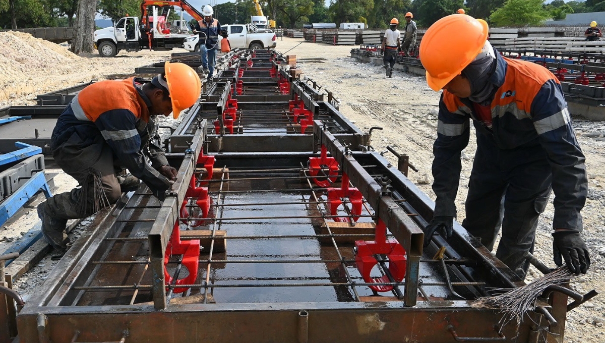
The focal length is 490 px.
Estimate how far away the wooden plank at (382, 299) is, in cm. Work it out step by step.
Edge pixels: (359, 299), (399, 299)
Actual size ≈ 20.7 cm
Size in pixels = 399 − 359 = 40 px
Distance = focal length × actual size / size in pixels = 490 × 20.7 / 40 = 253.6 cm
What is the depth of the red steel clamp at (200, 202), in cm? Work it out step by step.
Edge pixels: (194, 174), (195, 226)
Actual size ≈ 38.2 cm
Size in pixels = √((195 − 194)² + (226 − 174)²) = 52 px
Distance = focal length × actual size / size in pixels = 490 × 38.2 / 52 = 360.0 cm
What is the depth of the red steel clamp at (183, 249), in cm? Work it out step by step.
Edge pixels: (179, 229), (173, 291)
Actual size ≈ 33.8 cm
Size in pixels = √((179 − 173)² + (291 − 229)²) = 62 px
Distance = focal length × actual size / size in pixels = 490 × 33.8 / 62 = 267.1 cm
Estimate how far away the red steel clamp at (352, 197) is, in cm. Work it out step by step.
Edge pixels: (343, 172), (343, 221)
Actual size ≈ 37.1 cm
Size in pixels = 221 − 172 = 49 px
Distance = focal length × actual size / size in pixels = 490 × 37.1 / 49 = 371.0 cm
